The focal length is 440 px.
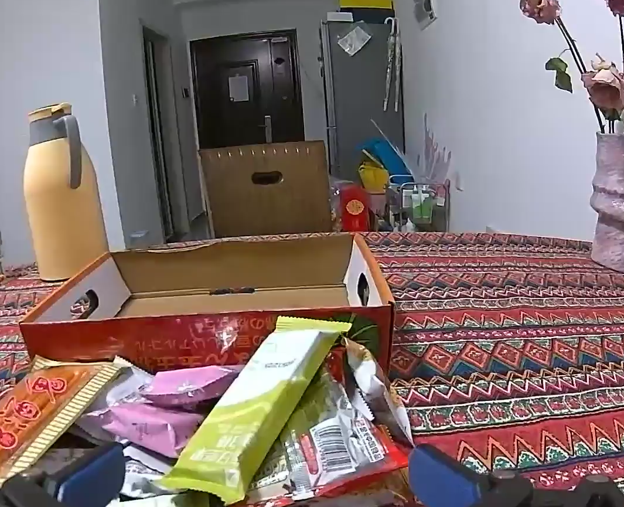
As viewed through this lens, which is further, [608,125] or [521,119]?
[521,119]

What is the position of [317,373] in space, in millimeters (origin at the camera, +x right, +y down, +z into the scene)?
(4, 73, 258)

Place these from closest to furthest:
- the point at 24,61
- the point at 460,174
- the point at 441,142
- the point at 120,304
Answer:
the point at 120,304 → the point at 460,174 → the point at 441,142 → the point at 24,61

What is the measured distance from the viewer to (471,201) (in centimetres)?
183.7

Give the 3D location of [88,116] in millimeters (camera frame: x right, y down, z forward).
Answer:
(-1471, -1004, 2605)

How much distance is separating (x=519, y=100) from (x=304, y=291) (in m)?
1.191

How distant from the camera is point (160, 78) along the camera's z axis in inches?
148.11

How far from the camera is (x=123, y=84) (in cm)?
289.3

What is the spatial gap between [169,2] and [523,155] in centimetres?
410.0

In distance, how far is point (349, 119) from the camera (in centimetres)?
310.8

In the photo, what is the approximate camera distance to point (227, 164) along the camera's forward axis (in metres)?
1.310

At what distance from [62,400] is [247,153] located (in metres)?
1.150

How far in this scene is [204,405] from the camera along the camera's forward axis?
28.0cm

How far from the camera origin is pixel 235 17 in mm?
4401

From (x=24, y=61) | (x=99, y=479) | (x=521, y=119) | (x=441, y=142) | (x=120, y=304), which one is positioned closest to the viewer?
(x=99, y=479)

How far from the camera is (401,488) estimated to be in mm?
217

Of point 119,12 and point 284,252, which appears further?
point 119,12

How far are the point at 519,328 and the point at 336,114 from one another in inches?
113.25

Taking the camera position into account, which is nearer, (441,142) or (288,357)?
(288,357)

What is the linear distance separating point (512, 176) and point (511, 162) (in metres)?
0.051

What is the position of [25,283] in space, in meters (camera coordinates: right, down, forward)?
(-0.522, 0.032, 0.677)

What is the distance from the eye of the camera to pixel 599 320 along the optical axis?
45.4 cm

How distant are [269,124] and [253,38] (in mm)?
1055
